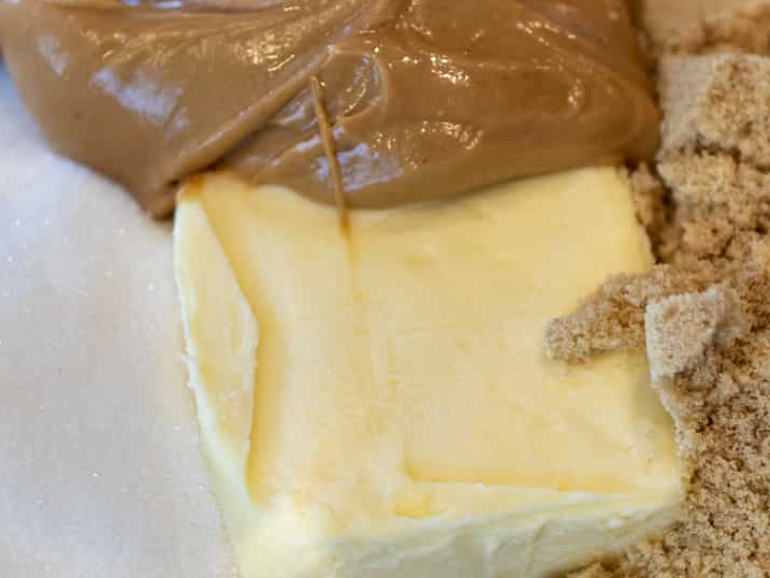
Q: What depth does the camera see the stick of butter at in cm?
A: approximately 22.7 centimeters
